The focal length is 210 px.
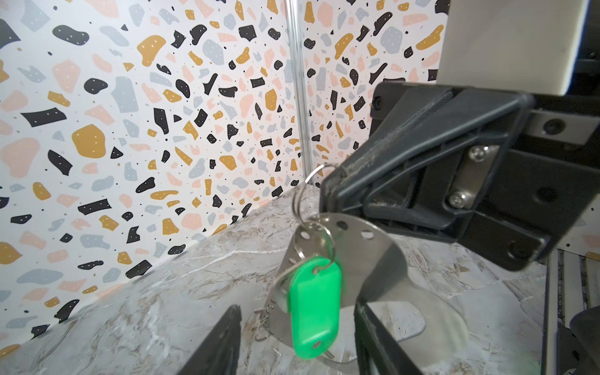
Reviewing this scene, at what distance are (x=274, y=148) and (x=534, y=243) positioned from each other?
0.760 meters

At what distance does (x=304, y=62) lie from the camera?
751 mm

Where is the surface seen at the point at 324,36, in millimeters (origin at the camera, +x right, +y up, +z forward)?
(91, 477, 662)

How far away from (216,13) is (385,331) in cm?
74.0

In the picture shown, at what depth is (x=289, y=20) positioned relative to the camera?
693mm

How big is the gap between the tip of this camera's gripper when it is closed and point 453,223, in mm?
87

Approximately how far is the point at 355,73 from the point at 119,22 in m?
0.588

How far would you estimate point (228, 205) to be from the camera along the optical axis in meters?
0.724

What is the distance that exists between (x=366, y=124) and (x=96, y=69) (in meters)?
0.686

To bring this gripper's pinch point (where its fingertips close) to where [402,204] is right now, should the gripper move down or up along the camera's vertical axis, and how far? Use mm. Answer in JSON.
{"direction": "up", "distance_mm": 48}

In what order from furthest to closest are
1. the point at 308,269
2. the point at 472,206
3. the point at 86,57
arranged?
the point at 86,57 → the point at 472,206 → the point at 308,269

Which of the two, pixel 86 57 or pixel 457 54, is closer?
pixel 457 54

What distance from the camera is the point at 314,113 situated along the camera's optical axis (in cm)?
80.7

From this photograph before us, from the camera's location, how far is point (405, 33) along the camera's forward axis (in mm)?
517

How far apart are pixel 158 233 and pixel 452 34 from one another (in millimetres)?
700

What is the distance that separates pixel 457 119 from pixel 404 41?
1.961 ft

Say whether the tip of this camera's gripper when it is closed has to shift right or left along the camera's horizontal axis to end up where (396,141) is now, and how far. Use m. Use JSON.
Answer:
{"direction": "right", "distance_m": 0.039}

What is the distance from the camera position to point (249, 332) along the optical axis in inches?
15.82

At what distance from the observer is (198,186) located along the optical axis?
63.9cm

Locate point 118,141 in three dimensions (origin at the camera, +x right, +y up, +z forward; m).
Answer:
(-0.413, 0.123, 0.488)

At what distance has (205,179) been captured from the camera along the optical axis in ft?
2.126

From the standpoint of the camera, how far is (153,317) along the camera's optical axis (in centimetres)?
45.4

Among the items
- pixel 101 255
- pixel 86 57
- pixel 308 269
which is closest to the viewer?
pixel 308 269

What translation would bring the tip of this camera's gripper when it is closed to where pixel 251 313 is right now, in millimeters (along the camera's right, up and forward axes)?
(-91, -173, 340)

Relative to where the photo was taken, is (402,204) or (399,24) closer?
(402,204)

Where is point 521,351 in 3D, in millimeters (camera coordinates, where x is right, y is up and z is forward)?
(354, -224, 326)

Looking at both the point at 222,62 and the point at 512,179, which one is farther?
the point at 222,62
